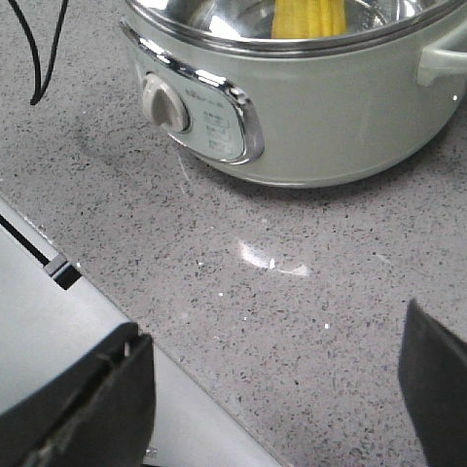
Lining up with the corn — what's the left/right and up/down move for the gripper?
1.9 centimetres to the right, then 8.5 centimetres up
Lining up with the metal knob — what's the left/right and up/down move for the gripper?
6.6 centimetres to the left, then 3.2 centimetres up
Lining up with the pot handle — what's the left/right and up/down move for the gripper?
8.7 centimetres to the right, then 6.1 centimetres up
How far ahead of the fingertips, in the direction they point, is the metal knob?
20.4 centimetres
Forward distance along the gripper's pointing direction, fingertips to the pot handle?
16.8 centimetres
